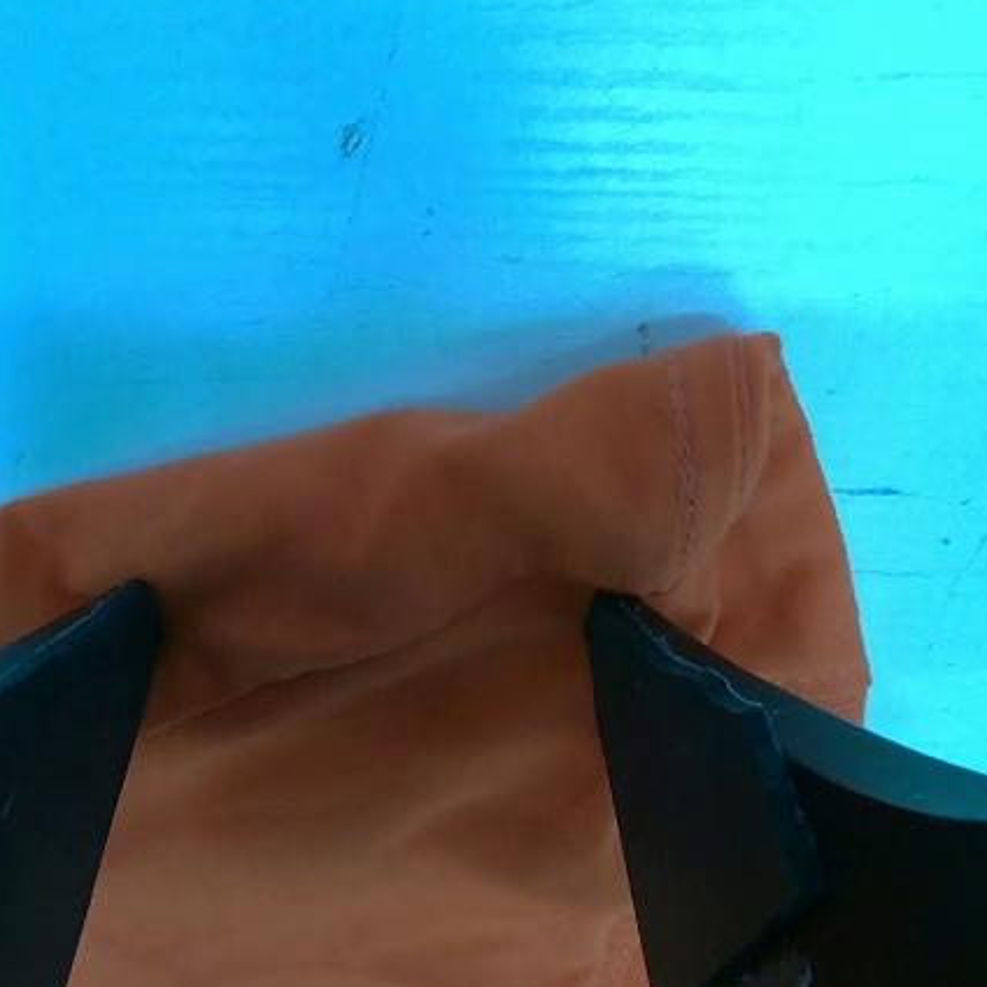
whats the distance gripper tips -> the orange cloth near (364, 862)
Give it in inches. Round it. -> 2
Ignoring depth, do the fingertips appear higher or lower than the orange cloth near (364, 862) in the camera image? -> higher
